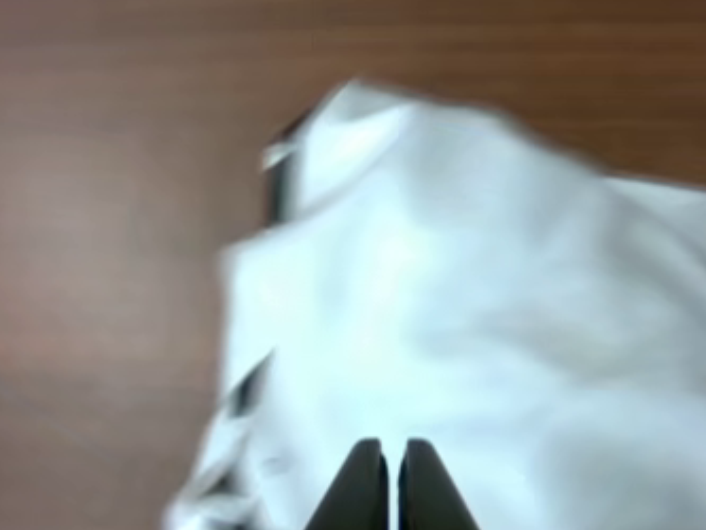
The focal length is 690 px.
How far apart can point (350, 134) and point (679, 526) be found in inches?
6.81

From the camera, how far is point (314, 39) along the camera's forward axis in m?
0.292

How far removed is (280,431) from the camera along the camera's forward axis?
0.833ft

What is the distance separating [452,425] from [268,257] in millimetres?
91

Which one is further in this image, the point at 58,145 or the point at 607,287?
the point at 58,145

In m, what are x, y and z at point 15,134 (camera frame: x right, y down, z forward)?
(-0.149, -0.058, 0.313)

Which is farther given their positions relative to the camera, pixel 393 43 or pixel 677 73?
pixel 393 43

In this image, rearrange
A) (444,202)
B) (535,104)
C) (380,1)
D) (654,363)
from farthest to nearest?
(380,1) → (535,104) → (444,202) → (654,363)

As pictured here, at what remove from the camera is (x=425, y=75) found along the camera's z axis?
0.916 feet

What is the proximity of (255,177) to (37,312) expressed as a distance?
0.353 feet

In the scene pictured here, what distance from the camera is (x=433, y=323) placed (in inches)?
9.30

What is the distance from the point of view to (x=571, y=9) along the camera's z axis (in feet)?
0.889

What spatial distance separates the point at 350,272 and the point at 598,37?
0.455 ft

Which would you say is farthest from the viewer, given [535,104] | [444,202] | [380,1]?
[380,1]

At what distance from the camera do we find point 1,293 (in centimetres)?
30.1

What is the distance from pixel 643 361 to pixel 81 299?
220 millimetres

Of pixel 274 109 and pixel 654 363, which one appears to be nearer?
pixel 654 363

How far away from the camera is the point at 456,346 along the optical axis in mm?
233

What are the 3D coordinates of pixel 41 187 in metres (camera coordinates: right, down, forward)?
(-0.134, -0.034, 0.306)

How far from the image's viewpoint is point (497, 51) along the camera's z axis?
0.274 meters

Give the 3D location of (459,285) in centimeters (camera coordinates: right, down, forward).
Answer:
(3.7, 0.7, 23.5)

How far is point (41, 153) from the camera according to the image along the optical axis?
30.9cm

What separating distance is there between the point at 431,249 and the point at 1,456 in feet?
0.638
